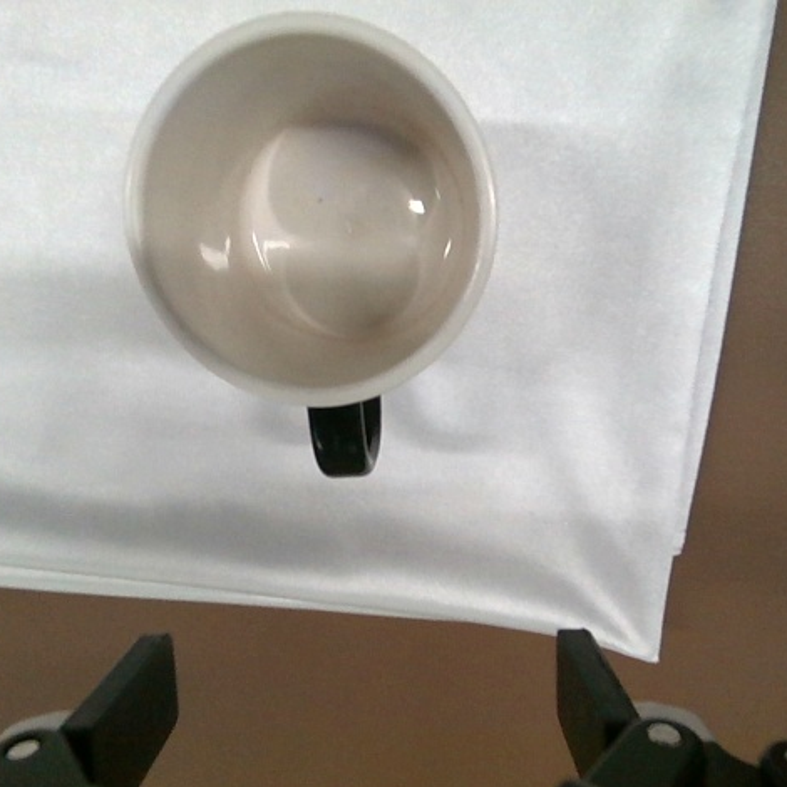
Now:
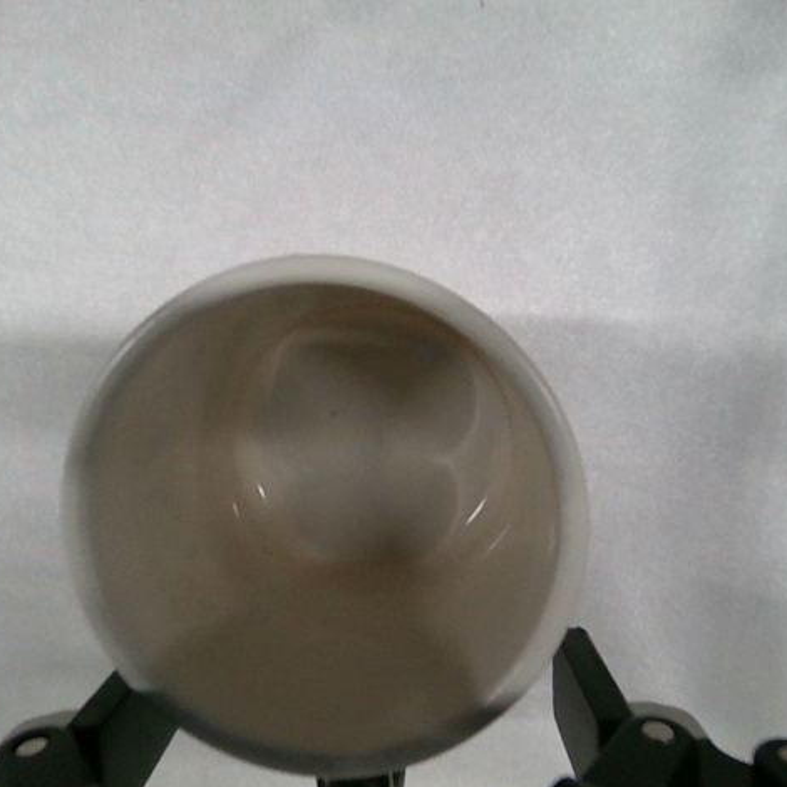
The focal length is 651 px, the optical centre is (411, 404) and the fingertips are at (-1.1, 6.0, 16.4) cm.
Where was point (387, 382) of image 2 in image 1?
[364, 173]
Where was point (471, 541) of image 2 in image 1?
[429, 303]
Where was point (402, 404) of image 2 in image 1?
[376, 192]
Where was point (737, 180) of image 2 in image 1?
out of view
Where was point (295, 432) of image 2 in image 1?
[288, 215]
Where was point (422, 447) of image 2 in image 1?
[392, 229]
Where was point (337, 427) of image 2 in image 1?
[323, 212]
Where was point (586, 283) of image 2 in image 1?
[531, 88]
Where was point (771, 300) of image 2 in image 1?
[675, 98]
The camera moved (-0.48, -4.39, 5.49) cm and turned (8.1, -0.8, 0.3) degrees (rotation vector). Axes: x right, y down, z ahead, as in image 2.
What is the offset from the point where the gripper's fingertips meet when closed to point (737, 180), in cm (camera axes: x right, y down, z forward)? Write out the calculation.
Match in image 1: out of view, so can't triangulate
Depth by eye ≈ 17.2 cm
Right of the camera = (x - centre x) × depth / focal length = (737 - 411) × 17.2 / 651 = 8.6 cm
Down from the camera = (y - centre y) × depth / focal length = (180 - 404) × 17.2 / 651 = -5.9 cm
Offset = (right, down, depth) - fingertips = (8.6, -5.9, 17.2) - (-1.1, 6.0, 16.4) = (9.7, -11.9, 0.8) cm
Between the fingers? no
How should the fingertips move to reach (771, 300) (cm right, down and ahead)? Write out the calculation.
Match in image 1: (675, 98)
Lens distortion: small
With the camera's turn undone = (675, 98) rotated by (-8.1, 0.8, -0.3) degrees = (670, 201)
Parallax in x = 670 - 771 = -101 px
Pixels from centre = 670 - 411 = 259 px
Depth = (focal length × move right - pixels from centre × move ahead) / parallax = (651 × (-0.48) - 259 × 5.49) / (-101) = (-312.48 - 1421.91) / (-101) = -1734.39 / (-101) = 17.2 cm
Right of the camera ≈ 9.7 cm
Down from the camera ≈ -2.8 cm
Offset = (right, down, depth) - fingertips = (9.7, -2.8, 17.2) - (-1.1, 6.0, 16.4) = (10.8, -8.8, 0.8) cm
Between the fingers? no
